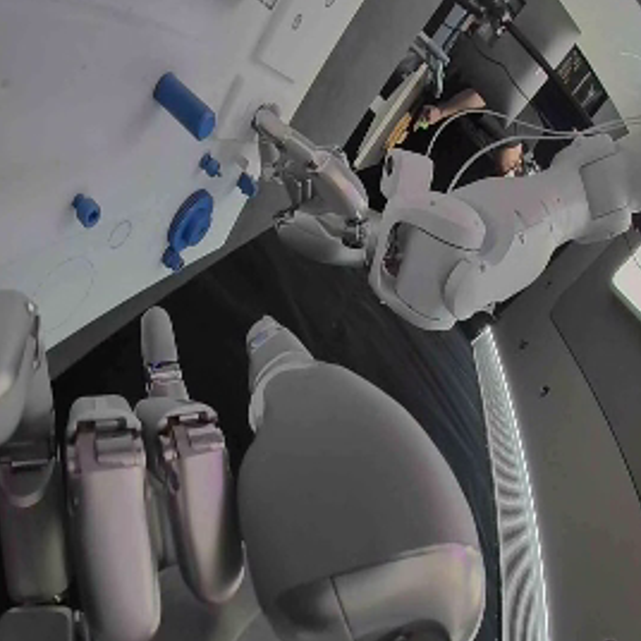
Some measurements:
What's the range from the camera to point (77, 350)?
26.1 centimetres or so.
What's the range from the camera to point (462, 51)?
144.2 centimetres or so.
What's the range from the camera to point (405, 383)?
160.6 centimetres or so.
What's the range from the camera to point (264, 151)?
32.6 centimetres or so.
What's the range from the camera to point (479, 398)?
251.0 centimetres or so.
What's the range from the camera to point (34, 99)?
8.6 centimetres or so.
